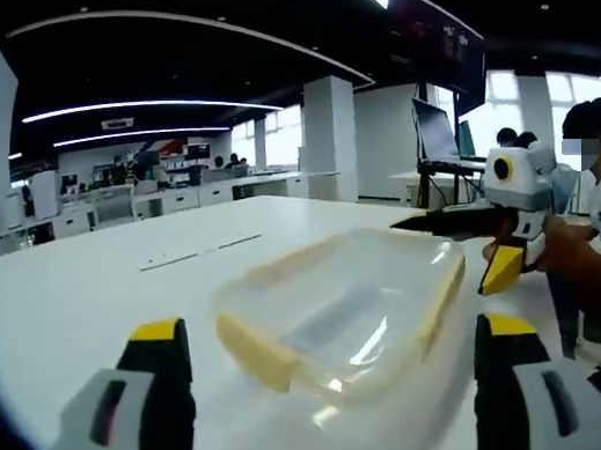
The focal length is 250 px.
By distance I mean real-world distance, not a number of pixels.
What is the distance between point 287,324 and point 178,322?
0.154m

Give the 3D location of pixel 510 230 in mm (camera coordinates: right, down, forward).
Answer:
(222, 11, 191)

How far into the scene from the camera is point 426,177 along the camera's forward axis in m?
0.830

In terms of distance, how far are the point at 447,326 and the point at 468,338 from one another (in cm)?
2.7

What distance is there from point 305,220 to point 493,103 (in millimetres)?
4623

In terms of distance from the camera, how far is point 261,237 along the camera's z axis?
55.4 centimetres

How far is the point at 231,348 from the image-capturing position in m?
0.123

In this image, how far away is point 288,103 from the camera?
517.5 cm

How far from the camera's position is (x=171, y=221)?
0.790 metres

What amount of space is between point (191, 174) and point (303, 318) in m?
3.207

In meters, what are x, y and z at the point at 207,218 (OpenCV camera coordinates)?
(-0.324, -0.020, 0.812)

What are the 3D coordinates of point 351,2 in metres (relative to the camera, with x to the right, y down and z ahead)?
(0.508, -2.609, 1.939)

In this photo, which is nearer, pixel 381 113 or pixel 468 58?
pixel 468 58

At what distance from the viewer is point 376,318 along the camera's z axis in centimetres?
23.0

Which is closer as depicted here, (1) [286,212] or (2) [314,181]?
(1) [286,212]

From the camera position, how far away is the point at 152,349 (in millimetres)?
74

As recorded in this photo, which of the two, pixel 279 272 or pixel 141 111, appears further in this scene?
pixel 141 111

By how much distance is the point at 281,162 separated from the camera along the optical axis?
561.7 centimetres

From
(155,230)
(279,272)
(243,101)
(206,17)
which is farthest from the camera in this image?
(243,101)

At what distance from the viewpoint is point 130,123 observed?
15.240 ft

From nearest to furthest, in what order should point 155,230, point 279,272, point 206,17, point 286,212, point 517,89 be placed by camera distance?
point 279,272 < point 155,230 < point 286,212 < point 206,17 < point 517,89

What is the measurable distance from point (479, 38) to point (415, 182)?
141.3cm

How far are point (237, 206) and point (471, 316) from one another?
948 mm
